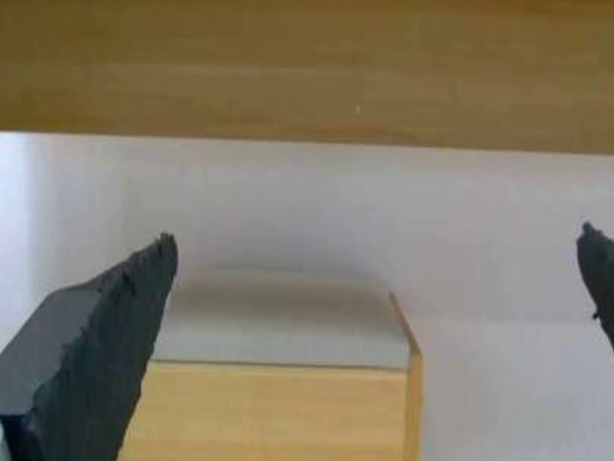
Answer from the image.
What's the range from the camera to the spot at (256, 421) in millimetres? Tell me briefly. Roughly 547 mm from the viewpoint.
Say which is nearer to the lens: the spot at (178, 195) or the spot at (327, 431). Tell me briefly. The spot at (327, 431).
What's the distance from my viewpoint to the spot at (232, 196) in millimetres? Tell me briefly. Looks like 808 mm.
Say how far the spot at (178, 195) is from the spot at (256, 421). [millimetres] Answer in a sentence. I get 369 mm.
i need the depth for the spot at (590, 33)
[millimetres] Tell me briefly. Looks like 648 mm.
The spot at (454, 264): more than 400 mm from the lens or not? Return a boolean. True
Tell me the distance from the viewpoint to the spot at (307, 275). [millimetres] Tell me briefly. Depth: 767 mm.
